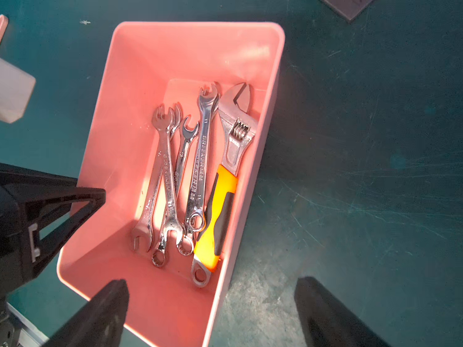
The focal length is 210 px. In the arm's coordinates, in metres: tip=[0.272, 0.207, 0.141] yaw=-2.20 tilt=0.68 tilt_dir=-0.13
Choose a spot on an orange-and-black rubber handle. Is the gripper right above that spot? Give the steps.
Orange-and-black rubber handle: at (220, 206)
Going straight down, the gripper lands at: (252, 247)
Error right in the picture ≈ -0.030 m
Error up in the picture ≈ 0.039 m
Picture right, in the arm's axes = (cos(yaw), sin(yaw)) = (cos(-2.20), sin(-2.20)) = (-0.589, -0.808)
Picture up, in the arm's axes = (-sin(yaw), cos(yaw)) = (0.808, -0.589)
Move = error right · picture right + error up · picture up = -0.030 · (-0.589, -0.808) + 0.039 · (0.808, -0.589) = (0.049, 0.001) m
New position = tip + move = (0.272, 0.207) + (0.049, 0.001) = (0.321, 0.208) m
Distance to move = √(0.049² + 0.001²) = 0.049 m
Lined up (within 0.02 m)? 0.049 ≥ 0.02, so no
